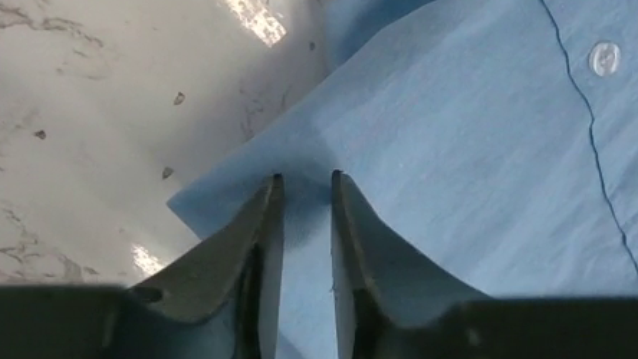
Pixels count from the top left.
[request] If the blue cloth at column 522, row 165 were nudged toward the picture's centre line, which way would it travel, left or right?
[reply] Left
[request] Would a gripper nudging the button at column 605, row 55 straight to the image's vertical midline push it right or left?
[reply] Left
